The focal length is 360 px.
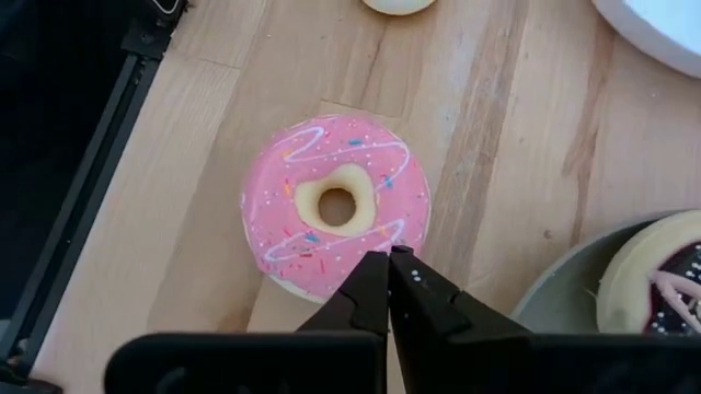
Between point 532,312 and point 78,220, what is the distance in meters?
0.216

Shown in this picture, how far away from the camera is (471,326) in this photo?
60 mm

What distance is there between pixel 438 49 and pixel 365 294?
0.510ft

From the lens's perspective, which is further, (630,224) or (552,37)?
(552,37)

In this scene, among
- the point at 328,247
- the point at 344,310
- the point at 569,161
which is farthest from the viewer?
the point at 569,161

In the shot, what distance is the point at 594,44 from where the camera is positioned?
0.601 ft

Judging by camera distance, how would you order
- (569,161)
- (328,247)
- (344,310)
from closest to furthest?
(344,310), (328,247), (569,161)

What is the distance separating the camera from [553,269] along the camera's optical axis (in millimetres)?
151

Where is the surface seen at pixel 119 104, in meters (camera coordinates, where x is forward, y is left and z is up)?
(0.184, 0.121, 0.049)

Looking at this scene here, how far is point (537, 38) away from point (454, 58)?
4.5cm

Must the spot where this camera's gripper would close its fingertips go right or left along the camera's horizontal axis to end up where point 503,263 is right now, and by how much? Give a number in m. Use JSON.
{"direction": "right", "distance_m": 0.060}

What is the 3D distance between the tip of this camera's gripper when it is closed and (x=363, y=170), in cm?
5.0

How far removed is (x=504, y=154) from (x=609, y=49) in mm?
82

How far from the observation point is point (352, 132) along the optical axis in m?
0.152

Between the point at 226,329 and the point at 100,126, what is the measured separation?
0.403 ft

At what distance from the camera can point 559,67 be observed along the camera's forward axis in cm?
18.1

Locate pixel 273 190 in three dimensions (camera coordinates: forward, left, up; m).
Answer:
(0.147, 0.032, 0.003)

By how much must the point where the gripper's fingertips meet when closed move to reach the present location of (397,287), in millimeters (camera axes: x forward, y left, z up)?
(-22, -1, -3)

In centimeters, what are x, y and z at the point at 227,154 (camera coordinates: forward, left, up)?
(17.8, 6.3, 2.2)

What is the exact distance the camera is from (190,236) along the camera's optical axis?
17.1 cm

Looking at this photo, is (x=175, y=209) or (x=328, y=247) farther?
(x=175, y=209)

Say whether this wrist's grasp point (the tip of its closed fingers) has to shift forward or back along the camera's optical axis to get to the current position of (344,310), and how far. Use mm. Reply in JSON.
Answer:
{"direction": "back", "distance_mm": 43}

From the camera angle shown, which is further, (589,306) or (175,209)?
(175,209)

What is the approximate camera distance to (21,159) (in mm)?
182

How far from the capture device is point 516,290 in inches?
6.35

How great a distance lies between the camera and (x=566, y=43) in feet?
0.603

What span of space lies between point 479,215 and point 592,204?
0.178 ft
